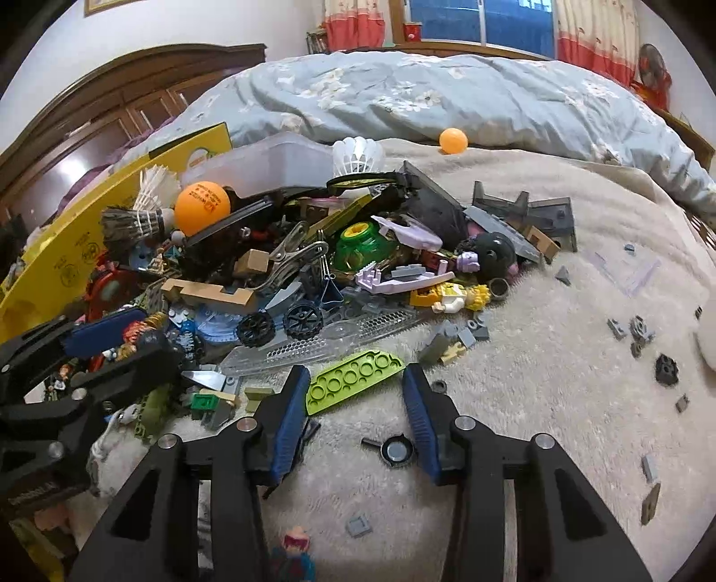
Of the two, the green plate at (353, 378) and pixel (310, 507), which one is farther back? The green plate at (353, 378).
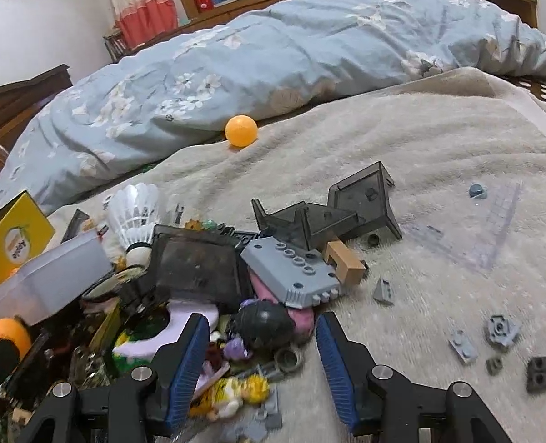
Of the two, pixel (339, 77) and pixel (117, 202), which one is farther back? Pixel (339, 77).
